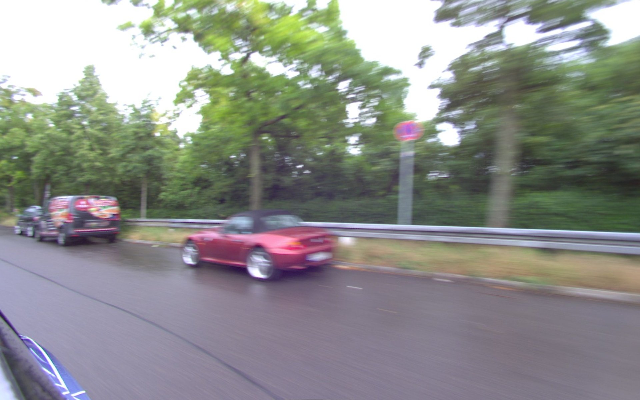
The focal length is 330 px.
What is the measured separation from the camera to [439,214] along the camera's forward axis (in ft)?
33.8

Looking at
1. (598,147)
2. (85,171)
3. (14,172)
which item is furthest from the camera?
(14,172)

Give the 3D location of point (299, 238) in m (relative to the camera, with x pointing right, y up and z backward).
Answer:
(-0.27, -0.69, -5.95)

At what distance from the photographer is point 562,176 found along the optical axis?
9587 millimetres

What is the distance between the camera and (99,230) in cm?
1299

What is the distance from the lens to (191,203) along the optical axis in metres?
19.1

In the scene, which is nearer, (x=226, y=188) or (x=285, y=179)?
(x=285, y=179)

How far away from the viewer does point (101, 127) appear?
1753 centimetres

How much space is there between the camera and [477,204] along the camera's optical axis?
969 centimetres

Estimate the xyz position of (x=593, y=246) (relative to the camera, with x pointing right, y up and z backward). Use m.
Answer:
(4.28, -0.71, -5.10)

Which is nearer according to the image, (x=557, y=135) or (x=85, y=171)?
(x=557, y=135)

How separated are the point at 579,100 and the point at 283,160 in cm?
1233

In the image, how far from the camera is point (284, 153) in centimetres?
1652

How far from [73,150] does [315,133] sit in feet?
48.3

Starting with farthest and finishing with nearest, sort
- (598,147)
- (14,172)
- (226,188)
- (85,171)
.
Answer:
(14,172)
(85,171)
(226,188)
(598,147)

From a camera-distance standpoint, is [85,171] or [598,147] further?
[85,171]

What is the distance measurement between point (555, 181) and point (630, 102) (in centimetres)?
250

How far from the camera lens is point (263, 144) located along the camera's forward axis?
430 inches

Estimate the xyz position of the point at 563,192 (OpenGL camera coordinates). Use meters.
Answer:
(6.52, 0.16, -8.74)

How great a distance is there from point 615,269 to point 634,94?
17.7 feet

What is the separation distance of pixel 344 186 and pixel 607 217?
781 cm

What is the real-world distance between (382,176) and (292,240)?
29.7 ft

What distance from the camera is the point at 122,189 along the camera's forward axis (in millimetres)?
25505
